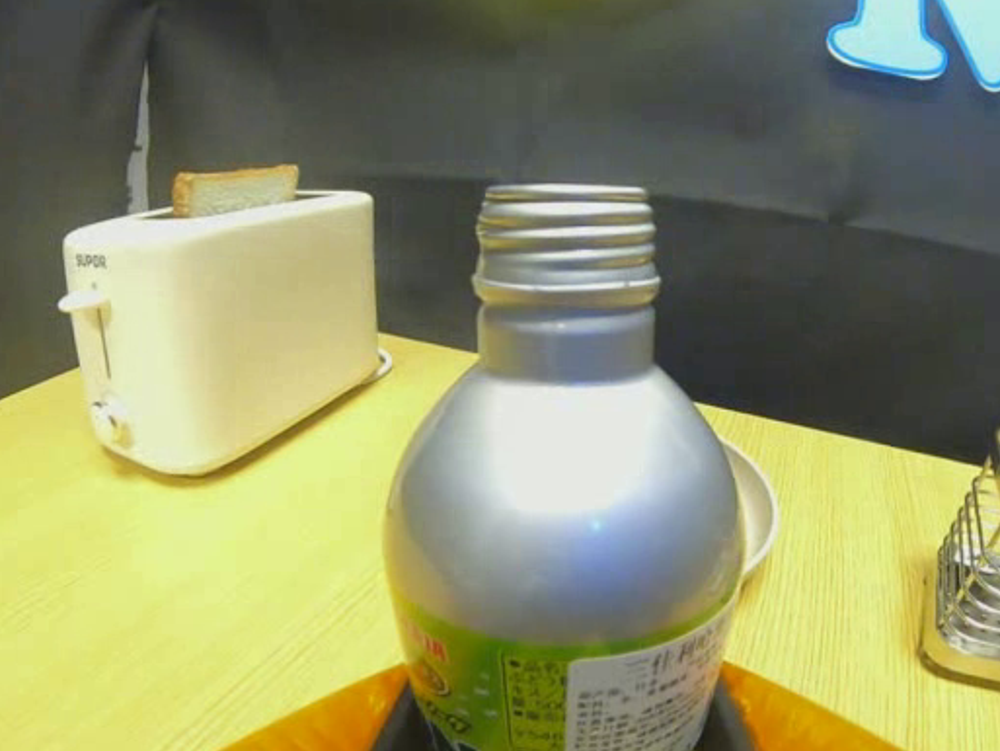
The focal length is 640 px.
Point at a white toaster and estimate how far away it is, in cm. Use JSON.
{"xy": [223, 299], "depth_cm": 32.1}
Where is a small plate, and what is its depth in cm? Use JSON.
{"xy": [769, 519], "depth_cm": 28.7}
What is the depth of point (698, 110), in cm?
48.3
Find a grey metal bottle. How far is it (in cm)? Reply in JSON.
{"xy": [560, 513], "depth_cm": 8.3}
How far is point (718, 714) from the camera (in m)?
0.118
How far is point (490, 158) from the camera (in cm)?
57.3
